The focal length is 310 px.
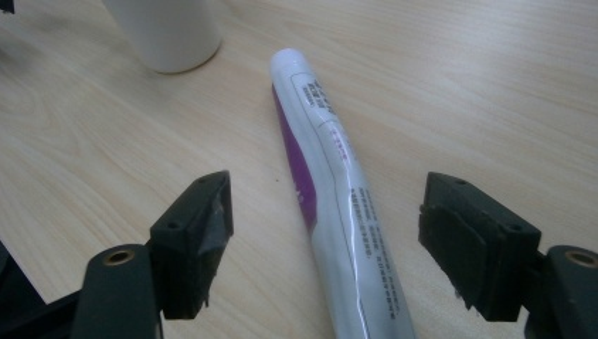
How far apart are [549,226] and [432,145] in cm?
6.8

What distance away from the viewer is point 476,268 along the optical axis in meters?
0.07

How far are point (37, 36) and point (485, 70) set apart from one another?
41.9 cm

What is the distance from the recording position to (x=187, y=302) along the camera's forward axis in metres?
0.07

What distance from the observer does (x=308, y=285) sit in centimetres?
14.3

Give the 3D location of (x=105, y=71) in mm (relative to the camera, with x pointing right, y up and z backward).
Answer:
(-168, 85, -265)

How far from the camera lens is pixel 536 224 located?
148 millimetres

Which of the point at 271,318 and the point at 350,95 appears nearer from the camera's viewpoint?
the point at 271,318

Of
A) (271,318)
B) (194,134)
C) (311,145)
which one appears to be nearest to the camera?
(271,318)

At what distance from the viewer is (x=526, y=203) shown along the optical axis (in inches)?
6.08

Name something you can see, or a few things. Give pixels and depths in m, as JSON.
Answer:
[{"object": "cup", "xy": [169, 33], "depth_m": 0.221}, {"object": "tube", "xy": [339, 206], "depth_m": 0.132}]

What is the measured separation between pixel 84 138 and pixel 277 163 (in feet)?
0.48

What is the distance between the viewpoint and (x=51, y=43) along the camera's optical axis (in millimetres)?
305

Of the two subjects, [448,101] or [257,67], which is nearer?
[448,101]

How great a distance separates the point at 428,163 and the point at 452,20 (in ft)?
0.48

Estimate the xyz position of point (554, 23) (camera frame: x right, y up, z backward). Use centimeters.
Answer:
(19.2, 11.0, -23.1)

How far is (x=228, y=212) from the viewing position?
0.318ft

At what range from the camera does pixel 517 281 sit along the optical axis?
0.215 feet
